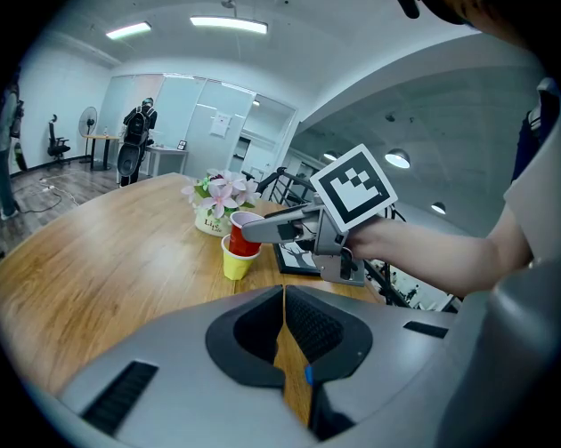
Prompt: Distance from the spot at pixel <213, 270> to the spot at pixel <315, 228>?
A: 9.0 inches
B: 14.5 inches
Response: A: 9.0 inches

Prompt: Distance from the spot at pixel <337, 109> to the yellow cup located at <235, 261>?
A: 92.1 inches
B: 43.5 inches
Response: A: 92.1 inches

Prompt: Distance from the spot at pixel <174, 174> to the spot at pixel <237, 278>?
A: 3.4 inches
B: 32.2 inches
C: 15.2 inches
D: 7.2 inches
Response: B: 32.2 inches

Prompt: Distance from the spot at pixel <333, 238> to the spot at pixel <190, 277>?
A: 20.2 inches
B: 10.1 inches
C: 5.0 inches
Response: B: 10.1 inches

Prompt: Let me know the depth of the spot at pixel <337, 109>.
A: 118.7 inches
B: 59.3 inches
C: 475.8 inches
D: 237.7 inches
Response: B: 59.3 inches

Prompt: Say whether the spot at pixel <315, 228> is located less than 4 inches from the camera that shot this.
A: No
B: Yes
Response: A: No

